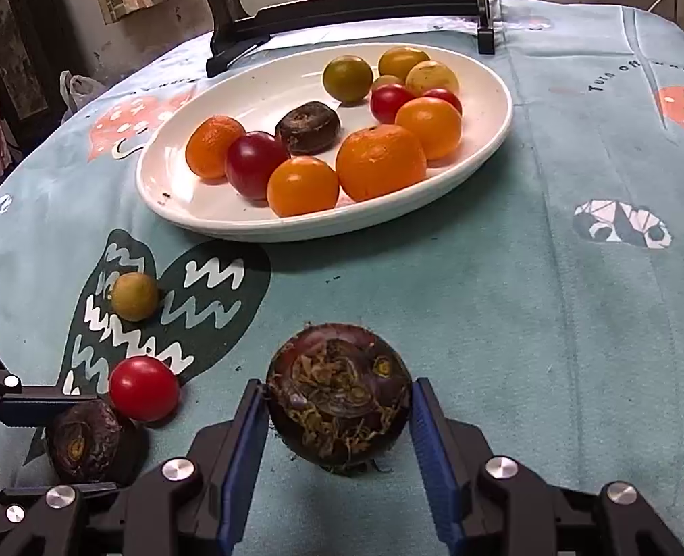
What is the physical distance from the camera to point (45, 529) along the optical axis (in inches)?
2.03

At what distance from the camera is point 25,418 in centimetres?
14.0

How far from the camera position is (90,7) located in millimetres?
1134

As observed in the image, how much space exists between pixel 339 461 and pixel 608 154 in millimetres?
220

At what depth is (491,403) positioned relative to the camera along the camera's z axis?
5.36 inches

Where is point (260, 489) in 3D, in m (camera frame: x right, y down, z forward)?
(-0.029, 0.075, 0.133)

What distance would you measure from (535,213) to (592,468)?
12.5 centimetres

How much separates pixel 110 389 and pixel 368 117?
24.6 cm

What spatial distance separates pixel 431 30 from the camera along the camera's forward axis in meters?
0.426

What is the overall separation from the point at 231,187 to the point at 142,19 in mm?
1399

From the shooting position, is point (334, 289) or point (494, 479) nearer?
point (494, 479)

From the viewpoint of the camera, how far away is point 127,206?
283 mm

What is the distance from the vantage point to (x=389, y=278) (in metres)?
0.187

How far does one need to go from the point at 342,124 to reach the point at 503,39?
0.831 ft

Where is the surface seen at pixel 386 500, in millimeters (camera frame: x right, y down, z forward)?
(15, 72, 121)

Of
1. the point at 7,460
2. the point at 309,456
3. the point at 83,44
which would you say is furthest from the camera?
the point at 83,44

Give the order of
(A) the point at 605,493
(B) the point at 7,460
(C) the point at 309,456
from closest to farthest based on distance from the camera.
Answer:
(A) the point at 605,493
(C) the point at 309,456
(B) the point at 7,460

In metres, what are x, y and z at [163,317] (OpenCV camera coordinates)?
(-0.094, 0.020, 0.205)

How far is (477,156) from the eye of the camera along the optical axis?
0.186 metres

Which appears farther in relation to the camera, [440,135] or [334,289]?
[440,135]

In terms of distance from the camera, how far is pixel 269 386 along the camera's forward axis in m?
0.117

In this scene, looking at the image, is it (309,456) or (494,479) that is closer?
(494,479)

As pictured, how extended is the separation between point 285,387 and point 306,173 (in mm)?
114
